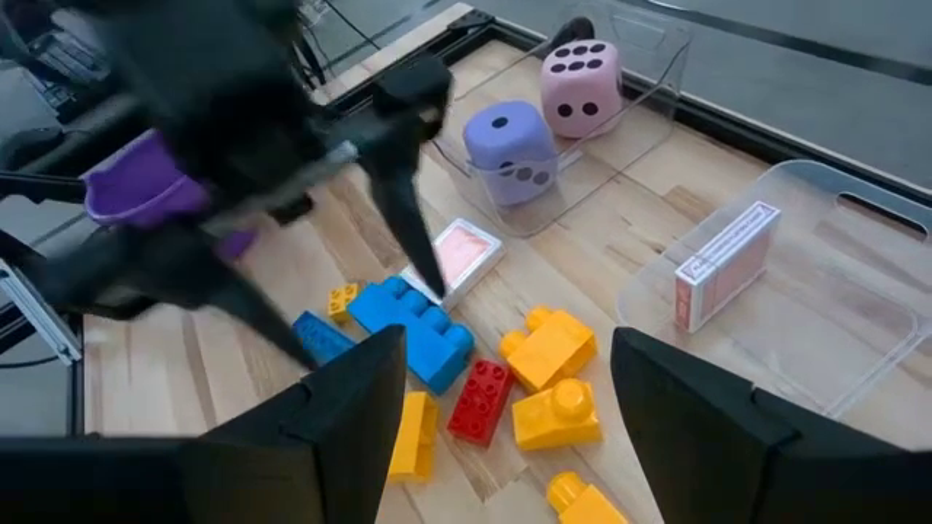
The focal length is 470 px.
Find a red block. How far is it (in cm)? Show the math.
Location: (481, 399)
Edge pixels: (466, 440), (498, 363)
Apparent size = sqrt((498 - 466)**2 + (440 - 363)**2) = 83 px
Physical size ~ 6.5 cm
Distance = focal length * physical size / apparent size = 470 * 6.5 / 83 = 36.8 cm
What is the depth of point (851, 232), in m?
0.392
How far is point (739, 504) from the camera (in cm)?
6.4
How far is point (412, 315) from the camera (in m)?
0.437
